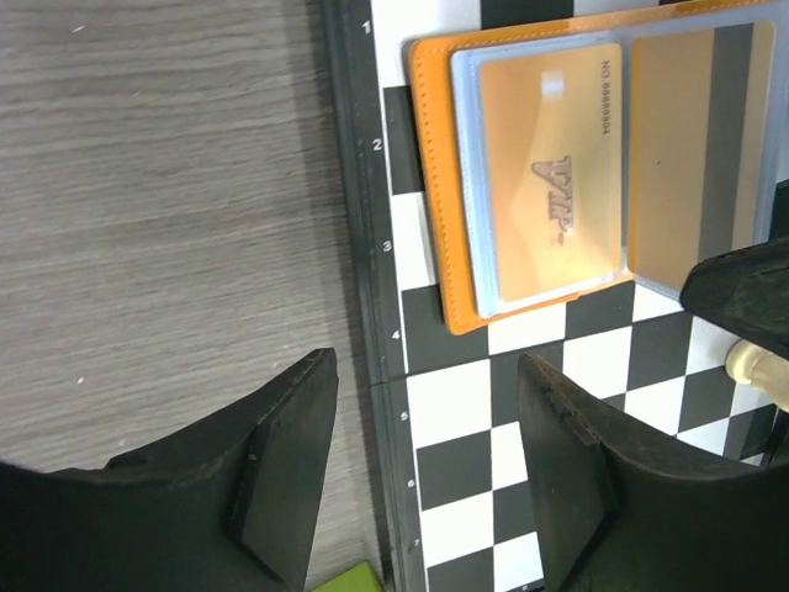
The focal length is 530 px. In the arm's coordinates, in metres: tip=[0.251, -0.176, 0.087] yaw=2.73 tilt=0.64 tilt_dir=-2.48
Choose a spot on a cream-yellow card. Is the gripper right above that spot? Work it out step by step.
Cream-yellow card: at (551, 93)
Going straight down, the gripper lands at: (376, 304)
Offset right in the picture ≈ 0.061 m
Offset up in the picture ≈ 0.073 m
Picture right, in the arm's axes = (cos(yaw), sin(yaw)) = (cos(2.73), sin(2.73)) = (-0.916, 0.400)
Picture up, in the arm's axes = (-sin(yaw), cos(yaw)) = (-0.400, -0.916)
Move = offset right × picture right + offset up × picture up = 0.061 × (-0.916, 0.400) + 0.073 × (-0.400, -0.916) = (-0.085, -0.042) m
New position = tip + move = (0.251, -0.176) + (-0.085, -0.042) = (0.166, -0.218) m
Length of the move = √((-0.085)² + (-0.042)²) = 0.095 m
Lined up (within 0.02 m)? 0.095 ≥ 0.02, so no
